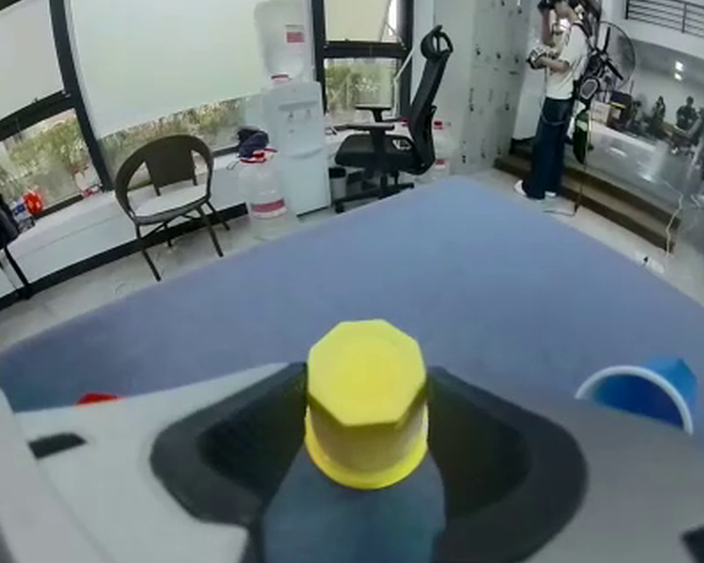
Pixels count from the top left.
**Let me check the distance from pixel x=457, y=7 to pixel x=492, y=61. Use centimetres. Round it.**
51 centimetres

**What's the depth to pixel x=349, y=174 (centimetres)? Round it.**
187 centimetres

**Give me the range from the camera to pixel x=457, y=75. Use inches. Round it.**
63 inches

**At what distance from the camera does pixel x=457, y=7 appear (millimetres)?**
1289 millimetres

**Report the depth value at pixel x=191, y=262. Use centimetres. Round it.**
152 centimetres

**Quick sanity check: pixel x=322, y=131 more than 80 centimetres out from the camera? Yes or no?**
yes

